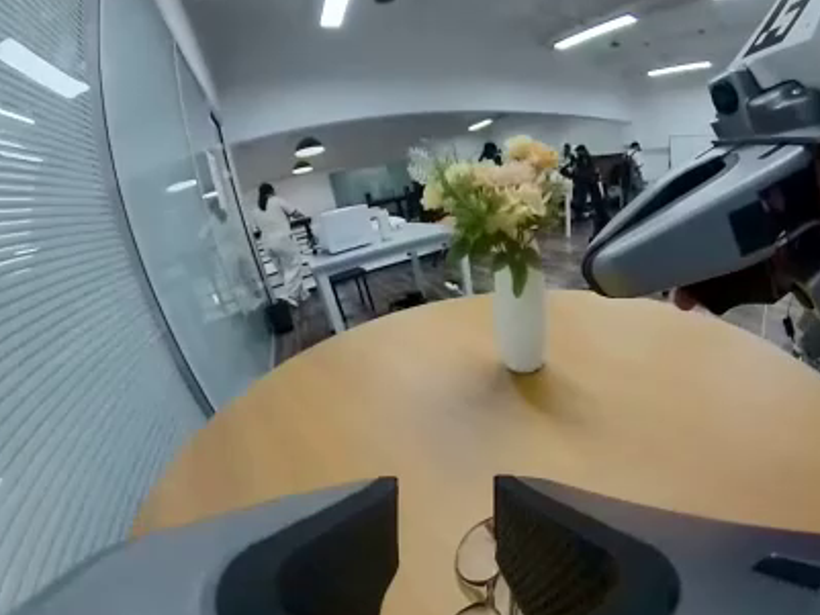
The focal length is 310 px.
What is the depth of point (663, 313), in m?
0.546
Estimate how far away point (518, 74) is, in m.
4.123
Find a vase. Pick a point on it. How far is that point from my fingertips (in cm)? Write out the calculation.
Where the fingertips would meet: pixel (464, 470), depth: about 11.0 cm
Vase: pixel (520, 321), depth: about 42.7 cm
Forward = object depth - fingertip depth = 42.7 - 11.0 = 31.7 cm
Right of the fingertips: about 10.1 cm
Down from the fingertips: about -6.4 cm
Total distance = sqrt(forward^2 + right^2 + down^2) = sqrt(31.7^2 + 10.1^2 + (-6.4)^2) = 33.9 cm
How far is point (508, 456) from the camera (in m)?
0.327
